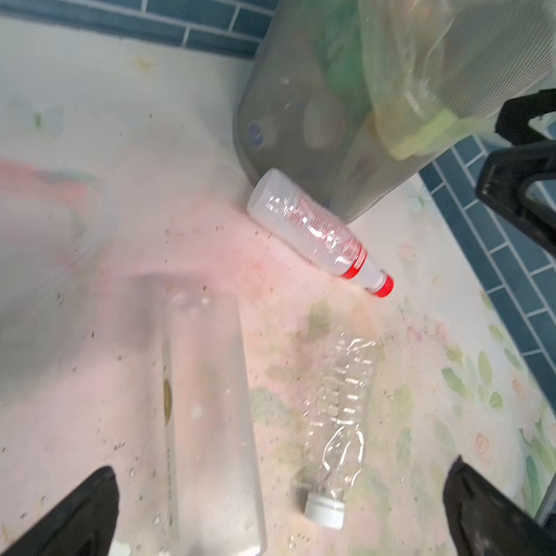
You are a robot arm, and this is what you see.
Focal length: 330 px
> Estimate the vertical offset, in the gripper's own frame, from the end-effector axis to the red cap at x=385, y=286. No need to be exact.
down by 10 cm
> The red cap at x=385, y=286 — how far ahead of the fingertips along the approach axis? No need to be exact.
around 32 cm
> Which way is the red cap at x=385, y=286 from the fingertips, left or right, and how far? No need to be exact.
right by 14 cm
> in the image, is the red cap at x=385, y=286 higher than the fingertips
yes
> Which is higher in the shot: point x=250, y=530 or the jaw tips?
the jaw tips
